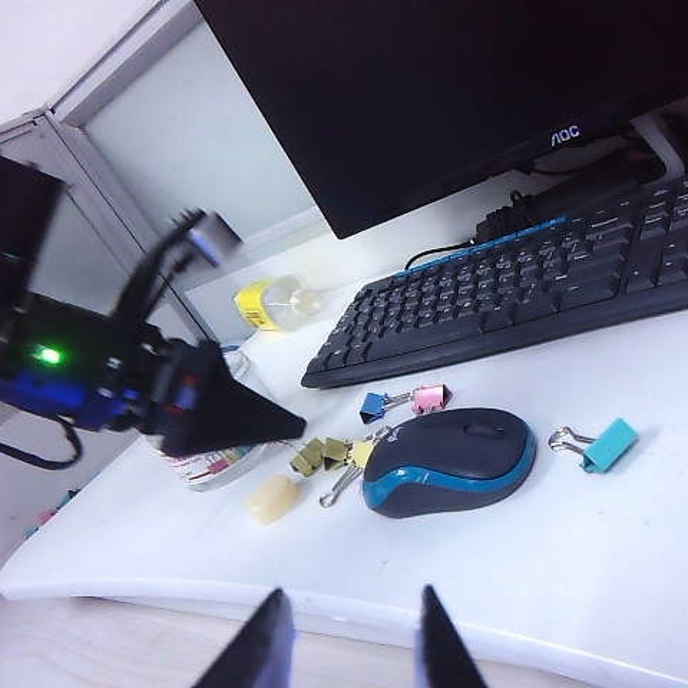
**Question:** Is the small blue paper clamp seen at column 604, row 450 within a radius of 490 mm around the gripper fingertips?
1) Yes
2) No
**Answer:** 1

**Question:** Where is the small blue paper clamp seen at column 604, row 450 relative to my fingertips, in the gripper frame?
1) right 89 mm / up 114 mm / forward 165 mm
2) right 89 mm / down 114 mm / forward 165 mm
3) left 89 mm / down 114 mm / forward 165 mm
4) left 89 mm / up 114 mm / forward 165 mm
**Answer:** 2

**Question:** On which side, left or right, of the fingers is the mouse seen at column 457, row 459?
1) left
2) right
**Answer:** 2

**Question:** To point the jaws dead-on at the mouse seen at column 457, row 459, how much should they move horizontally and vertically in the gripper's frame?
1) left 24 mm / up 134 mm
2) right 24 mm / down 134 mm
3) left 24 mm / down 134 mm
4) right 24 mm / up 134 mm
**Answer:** 2

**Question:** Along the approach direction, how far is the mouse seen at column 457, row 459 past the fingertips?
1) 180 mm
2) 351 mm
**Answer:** 1

